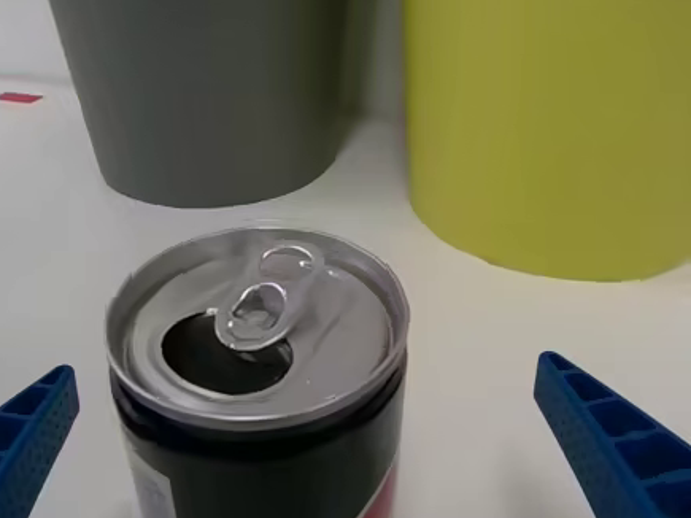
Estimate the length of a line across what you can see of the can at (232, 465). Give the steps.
Actual size ~ 4.6 cm
Edges: (131, 465), (397, 465)
Apparent size = 397 - 131 = 266 px
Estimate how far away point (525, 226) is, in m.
0.285
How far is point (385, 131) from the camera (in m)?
0.463
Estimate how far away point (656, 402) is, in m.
0.224
